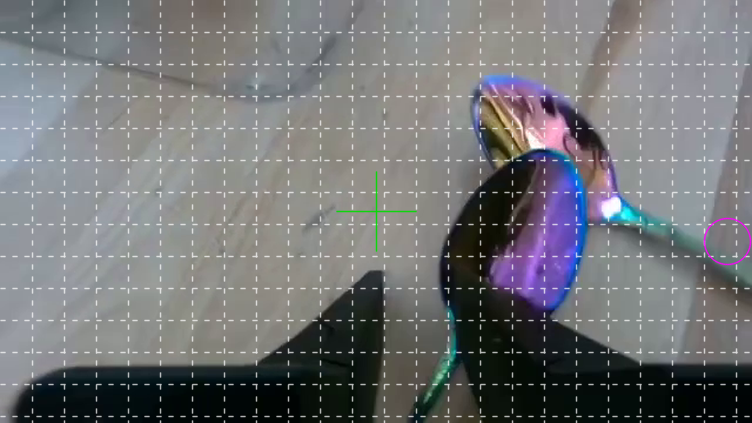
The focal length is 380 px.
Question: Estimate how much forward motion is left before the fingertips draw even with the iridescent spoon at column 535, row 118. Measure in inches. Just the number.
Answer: 0.5

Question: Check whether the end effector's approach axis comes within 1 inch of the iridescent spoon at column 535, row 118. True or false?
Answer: False

